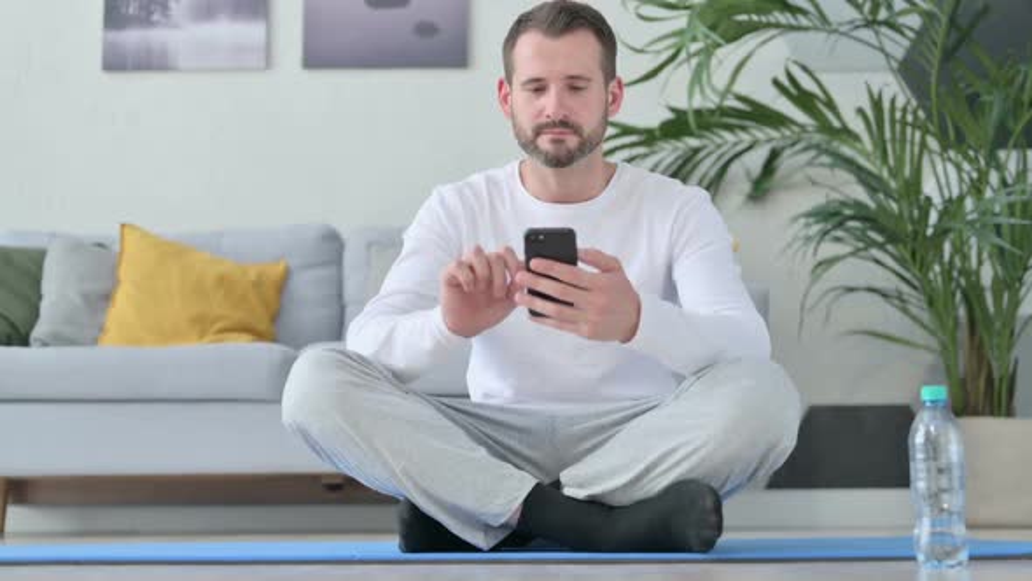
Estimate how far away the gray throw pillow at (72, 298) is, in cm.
400.4
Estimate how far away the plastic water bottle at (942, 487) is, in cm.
204.5
